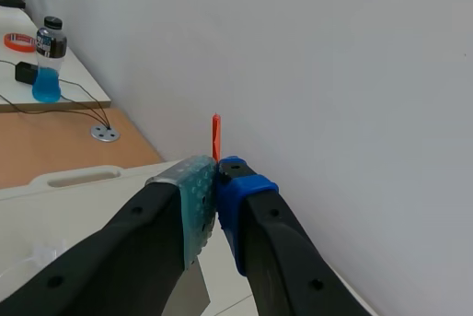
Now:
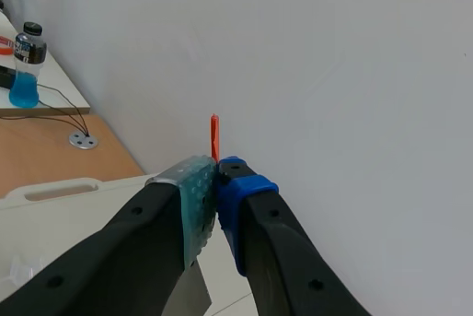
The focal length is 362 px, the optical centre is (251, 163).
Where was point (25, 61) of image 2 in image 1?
[46, 55]
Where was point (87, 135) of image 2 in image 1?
[109, 128]
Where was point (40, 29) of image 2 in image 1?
[60, 22]
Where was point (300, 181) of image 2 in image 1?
[325, 164]
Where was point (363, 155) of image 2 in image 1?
[392, 134]
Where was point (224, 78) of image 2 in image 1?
[243, 63]
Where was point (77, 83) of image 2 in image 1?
[98, 77]
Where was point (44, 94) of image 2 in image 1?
[66, 89]
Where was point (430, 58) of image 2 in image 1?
[462, 26]
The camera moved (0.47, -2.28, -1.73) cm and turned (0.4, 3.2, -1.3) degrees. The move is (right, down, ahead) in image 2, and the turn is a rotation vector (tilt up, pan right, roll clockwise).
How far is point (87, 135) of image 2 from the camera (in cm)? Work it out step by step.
Same point in image 1: (109, 128)
Lens distortion: small
Without the rotation = (109, 128) rotated by (-0.4, -3.2, 1.3) degrees = (86, 126)
Shift in y = 126 − 135 = -9 px, too small to triangulate
Depth by eye ≈ 100.4 cm
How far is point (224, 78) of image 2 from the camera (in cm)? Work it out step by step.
Same point in image 1: (243, 63)
Lens distortion: small
Without the rotation = (243, 63) rotated by (-0.4, -3.2, 1.3) degrees = (225, 65)
Shift in y = 65 − 78 = -13 px
Pixels from centre = 65 − 163 = -98 px
Depth = (focal length × move down − pixels from centre × move ahead) ÷ shift = (362 × (-2.28) − (-98) × (-1.73)) ÷ (-13) = (-825.36 − 169.54) ÷ (-13) = -994.9 ÷ (-13) = 76.5 cm
